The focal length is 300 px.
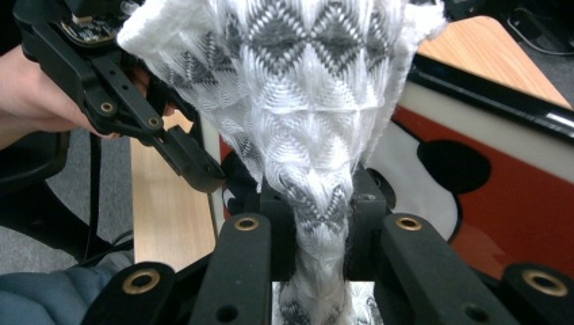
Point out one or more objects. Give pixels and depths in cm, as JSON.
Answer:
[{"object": "cloth", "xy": [305, 87], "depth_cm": 6.1}]

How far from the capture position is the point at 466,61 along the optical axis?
443 mm

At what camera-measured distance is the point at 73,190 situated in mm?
1110

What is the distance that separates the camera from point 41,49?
144 millimetres

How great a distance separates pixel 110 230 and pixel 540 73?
1.227 metres

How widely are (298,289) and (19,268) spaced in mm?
1344

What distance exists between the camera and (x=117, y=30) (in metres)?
0.162

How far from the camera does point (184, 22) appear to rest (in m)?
0.063

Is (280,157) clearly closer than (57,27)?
Yes

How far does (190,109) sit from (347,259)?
0.142m

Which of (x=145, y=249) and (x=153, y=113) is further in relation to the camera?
(x=145, y=249)

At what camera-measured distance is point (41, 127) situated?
21.9 centimetres

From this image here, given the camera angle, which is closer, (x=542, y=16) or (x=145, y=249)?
(x=145, y=249)

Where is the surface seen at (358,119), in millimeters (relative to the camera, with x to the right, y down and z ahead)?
(16, -10, 66)

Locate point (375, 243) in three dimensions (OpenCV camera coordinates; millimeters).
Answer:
(23, 21, 77)

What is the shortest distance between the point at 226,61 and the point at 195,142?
0.328 feet

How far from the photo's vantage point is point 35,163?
0.925 ft

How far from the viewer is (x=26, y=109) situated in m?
0.191
